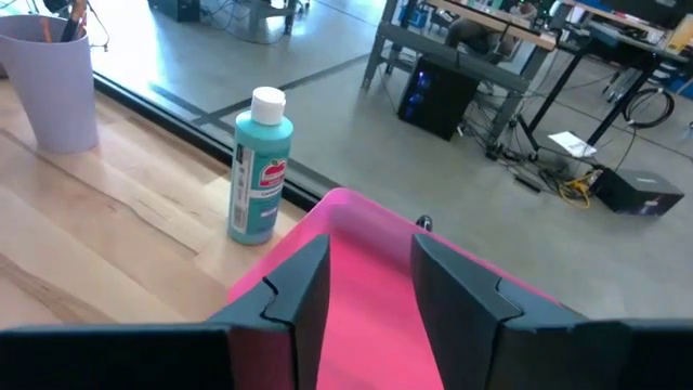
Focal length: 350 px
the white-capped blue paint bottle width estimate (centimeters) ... 4.8
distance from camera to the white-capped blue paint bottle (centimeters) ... 29.6
